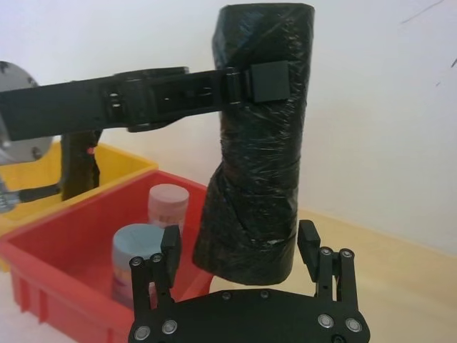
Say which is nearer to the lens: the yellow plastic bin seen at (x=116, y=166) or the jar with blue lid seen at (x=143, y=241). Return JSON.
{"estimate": "jar with blue lid"}
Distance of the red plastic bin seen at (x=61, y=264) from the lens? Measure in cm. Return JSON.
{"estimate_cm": 30.8}
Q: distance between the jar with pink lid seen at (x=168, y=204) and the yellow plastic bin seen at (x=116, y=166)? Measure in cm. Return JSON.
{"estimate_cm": 19.7}
